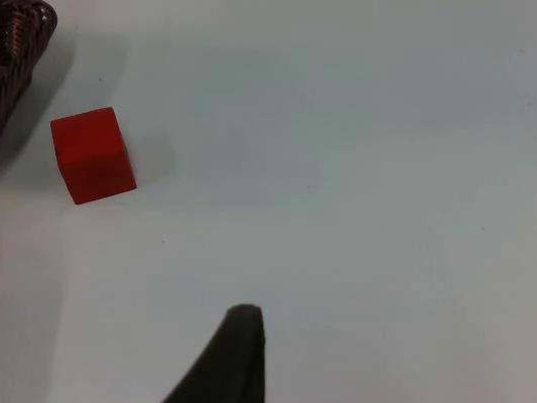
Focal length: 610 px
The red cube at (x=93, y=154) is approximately 0.050 m in width.
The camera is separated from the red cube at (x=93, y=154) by 0.455 m.
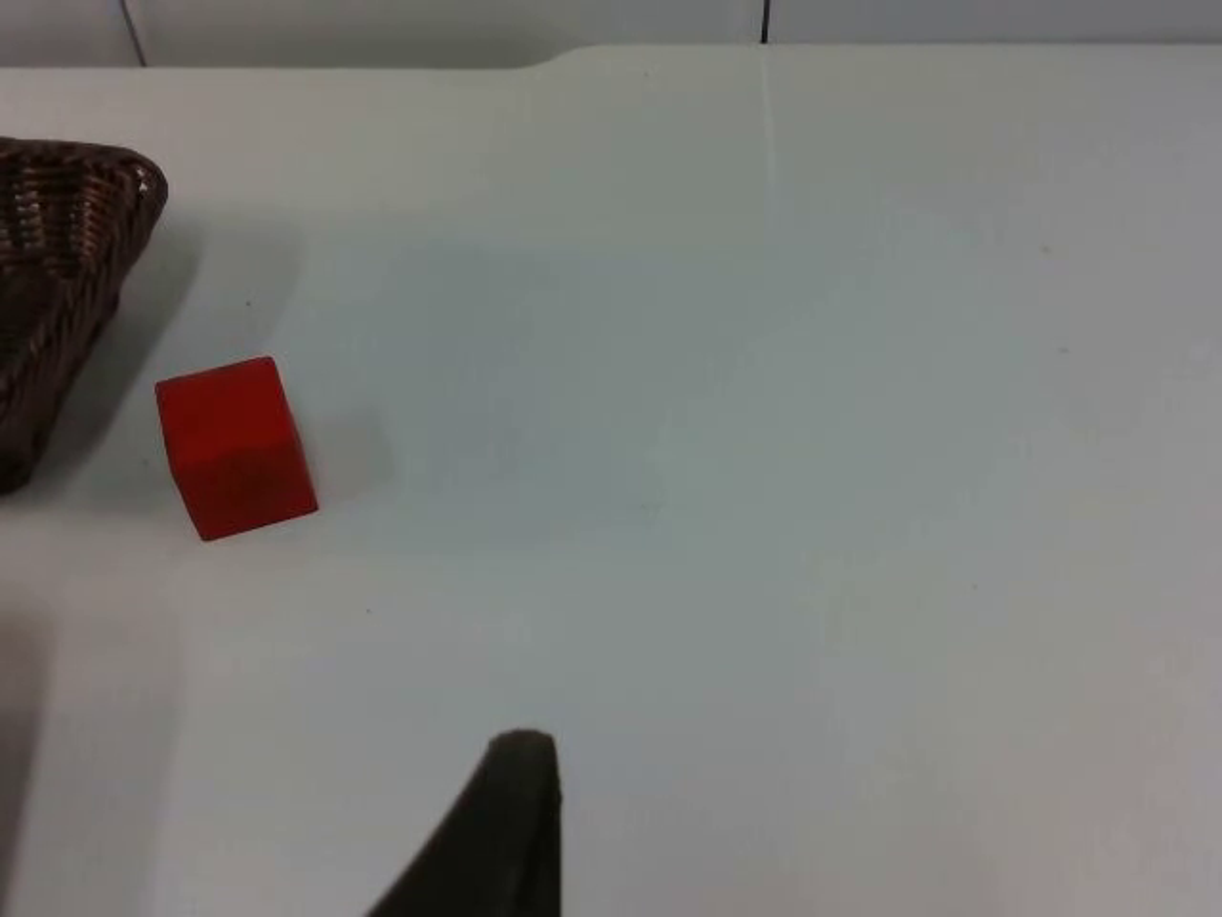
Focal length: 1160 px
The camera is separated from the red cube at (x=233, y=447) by 0.455 m.
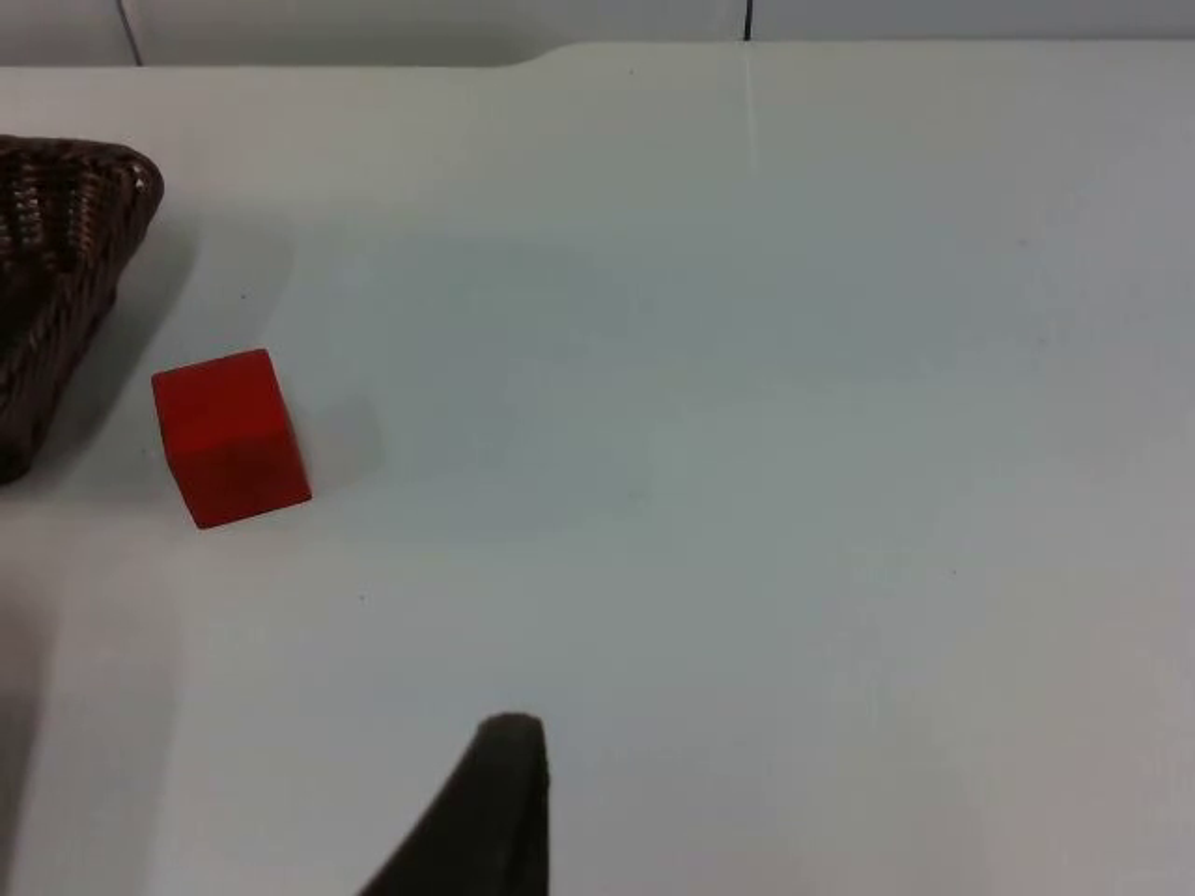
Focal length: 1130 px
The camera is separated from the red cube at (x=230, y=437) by 0.455 m.
